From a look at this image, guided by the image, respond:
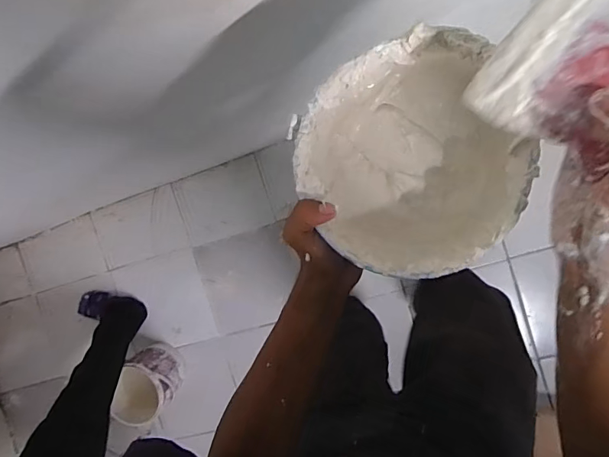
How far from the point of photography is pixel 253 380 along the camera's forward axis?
17.59 inches

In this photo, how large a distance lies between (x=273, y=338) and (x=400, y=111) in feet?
0.81

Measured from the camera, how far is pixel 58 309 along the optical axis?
145.5 cm

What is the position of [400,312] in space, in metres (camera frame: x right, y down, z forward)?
(0.271, 0.237, 1.303)

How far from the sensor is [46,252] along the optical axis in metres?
1.41

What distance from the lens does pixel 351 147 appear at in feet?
1.43

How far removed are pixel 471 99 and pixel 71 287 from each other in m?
1.43

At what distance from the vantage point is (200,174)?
1356mm

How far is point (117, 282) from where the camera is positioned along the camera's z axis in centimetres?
143.5

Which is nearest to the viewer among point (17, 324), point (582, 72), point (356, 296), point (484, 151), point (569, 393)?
point (582, 72)

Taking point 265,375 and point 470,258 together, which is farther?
point 265,375

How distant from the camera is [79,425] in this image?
1.06 meters

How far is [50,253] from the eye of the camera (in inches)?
55.37

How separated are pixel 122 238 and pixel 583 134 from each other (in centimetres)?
134.9

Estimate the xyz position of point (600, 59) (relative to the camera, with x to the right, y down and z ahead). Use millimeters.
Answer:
(169, -97, 268)

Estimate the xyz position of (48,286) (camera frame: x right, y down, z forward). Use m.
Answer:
(-0.824, 0.188, 1.437)

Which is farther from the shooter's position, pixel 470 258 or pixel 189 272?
pixel 189 272

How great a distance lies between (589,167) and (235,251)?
118.5cm

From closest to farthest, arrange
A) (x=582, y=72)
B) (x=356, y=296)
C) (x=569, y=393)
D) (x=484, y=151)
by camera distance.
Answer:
(x=582, y=72) → (x=569, y=393) → (x=484, y=151) → (x=356, y=296)

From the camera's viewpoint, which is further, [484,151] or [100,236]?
[100,236]

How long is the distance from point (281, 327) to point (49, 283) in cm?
127.3

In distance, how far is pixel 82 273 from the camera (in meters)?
1.41

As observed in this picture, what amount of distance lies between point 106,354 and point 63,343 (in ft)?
1.14
